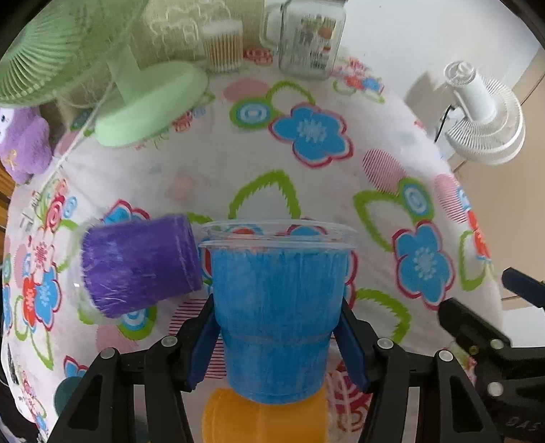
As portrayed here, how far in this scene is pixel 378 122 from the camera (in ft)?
0.760

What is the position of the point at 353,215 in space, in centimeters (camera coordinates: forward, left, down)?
(18.3, -7.0, -0.6)

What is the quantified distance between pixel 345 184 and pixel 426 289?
12.5 centimetres

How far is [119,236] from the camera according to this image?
0.359 ft

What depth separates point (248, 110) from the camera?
22.8cm

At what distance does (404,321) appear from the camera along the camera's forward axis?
0.149 m

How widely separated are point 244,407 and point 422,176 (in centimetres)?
26.9

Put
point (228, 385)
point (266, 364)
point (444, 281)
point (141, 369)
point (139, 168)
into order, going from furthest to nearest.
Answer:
point (139, 168)
point (444, 281)
point (228, 385)
point (266, 364)
point (141, 369)

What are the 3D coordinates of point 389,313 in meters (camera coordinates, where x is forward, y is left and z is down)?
(0.152, -0.096, 0.074)

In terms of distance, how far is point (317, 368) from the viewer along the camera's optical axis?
86 mm

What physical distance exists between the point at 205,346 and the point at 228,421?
0.055 meters

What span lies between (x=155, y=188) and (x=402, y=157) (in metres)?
0.263

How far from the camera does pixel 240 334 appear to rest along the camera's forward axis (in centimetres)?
8.4

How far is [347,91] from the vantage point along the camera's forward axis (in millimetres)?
253

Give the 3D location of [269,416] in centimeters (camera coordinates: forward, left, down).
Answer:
(8.2, 0.2, 10.1)

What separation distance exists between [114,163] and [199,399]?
25.6 cm

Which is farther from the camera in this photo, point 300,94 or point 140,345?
point 300,94

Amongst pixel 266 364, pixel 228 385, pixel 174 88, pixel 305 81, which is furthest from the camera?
pixel 305 81

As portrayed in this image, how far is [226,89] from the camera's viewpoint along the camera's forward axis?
245 millimetres

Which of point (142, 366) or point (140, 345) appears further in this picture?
point (140, 345)

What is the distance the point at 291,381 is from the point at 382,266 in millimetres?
126

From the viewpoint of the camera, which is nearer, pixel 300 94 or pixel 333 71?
pixel 300 94

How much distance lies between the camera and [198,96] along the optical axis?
0.773 feet
